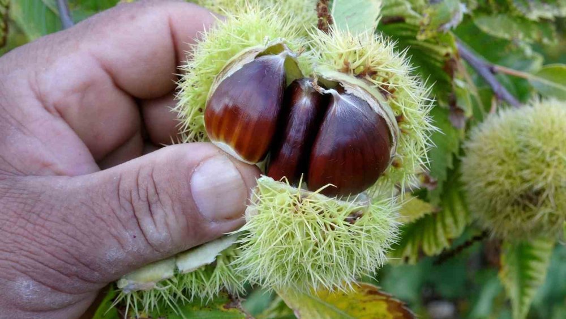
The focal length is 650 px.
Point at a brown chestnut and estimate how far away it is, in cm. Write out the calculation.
Pixel: (247, 107)
Endpoints: (229, 152), (270, 55)
Size in pixels = sqrt((270 - 229)^2 + (152 - 55)^2) = 105 px
Physical size ≈ 2.9 cm
Distance from the camera = focal length * physical size / size in pixels = 650 * 2.9 / 105 = 18.0 cm
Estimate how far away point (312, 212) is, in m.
0.172
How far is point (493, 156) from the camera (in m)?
0.243
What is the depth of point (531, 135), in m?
0.237
